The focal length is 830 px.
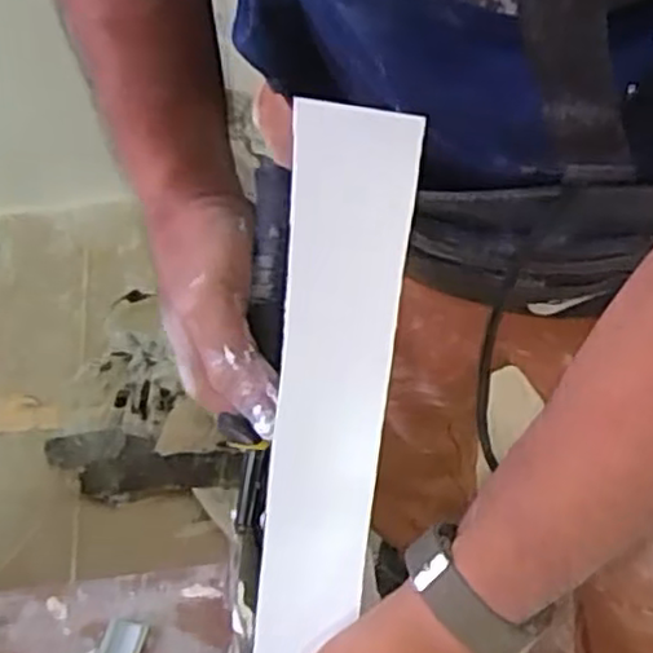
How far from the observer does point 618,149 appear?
26.4 cm

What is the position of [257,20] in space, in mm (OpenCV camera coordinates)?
(-30, -145, 450)

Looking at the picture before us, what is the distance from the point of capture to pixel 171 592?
49.1 centimetres

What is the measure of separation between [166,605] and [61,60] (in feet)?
4.499

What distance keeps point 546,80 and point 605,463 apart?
0.376 ft

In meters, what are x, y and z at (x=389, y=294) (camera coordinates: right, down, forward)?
(0.023, -0.010, 0.303)

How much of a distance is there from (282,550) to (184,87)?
19.0 centimetres

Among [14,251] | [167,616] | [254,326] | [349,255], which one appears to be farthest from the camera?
[14,251]

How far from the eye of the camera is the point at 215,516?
1.165 meters

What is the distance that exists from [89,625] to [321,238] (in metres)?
0.309

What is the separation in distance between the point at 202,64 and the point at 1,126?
4.134ft

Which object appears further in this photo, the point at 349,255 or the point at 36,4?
the point at 36,4

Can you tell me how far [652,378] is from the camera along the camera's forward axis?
0.244m

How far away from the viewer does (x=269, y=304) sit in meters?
0.339

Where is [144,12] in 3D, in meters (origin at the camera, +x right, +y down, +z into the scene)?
(-0.067, -0.116, 0.359)

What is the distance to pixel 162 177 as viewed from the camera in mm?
358

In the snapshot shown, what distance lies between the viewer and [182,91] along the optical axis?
1.207 feet

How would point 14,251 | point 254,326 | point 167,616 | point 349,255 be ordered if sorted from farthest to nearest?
point 14,251 > point 167,616 > point 254,326 > point 349,255

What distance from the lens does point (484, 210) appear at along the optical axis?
39.2 centimetres

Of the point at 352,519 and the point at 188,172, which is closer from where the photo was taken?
the point at 352,519

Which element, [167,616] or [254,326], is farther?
[167,616]

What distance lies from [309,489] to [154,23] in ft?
0.626

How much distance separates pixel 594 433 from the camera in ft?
0.837
